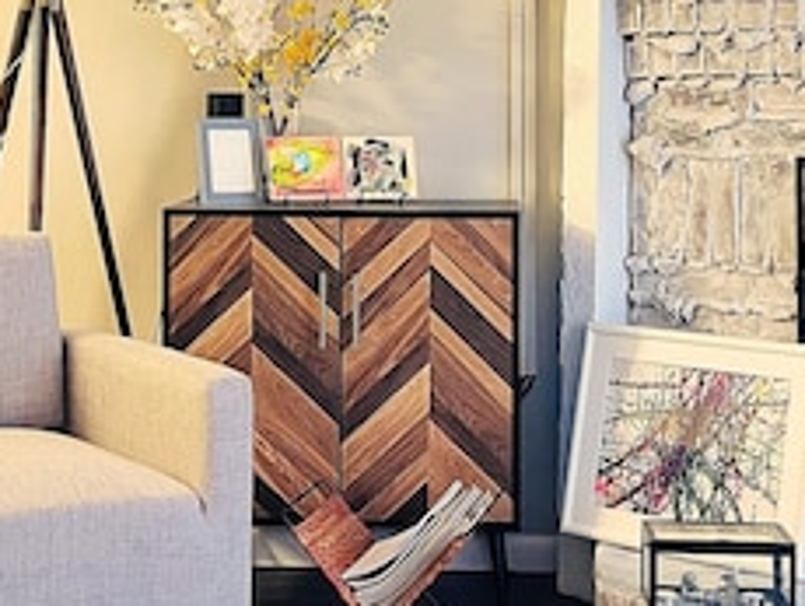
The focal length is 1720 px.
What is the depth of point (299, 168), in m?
3.70
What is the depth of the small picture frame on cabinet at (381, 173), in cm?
379.3
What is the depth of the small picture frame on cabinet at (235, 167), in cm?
376.6
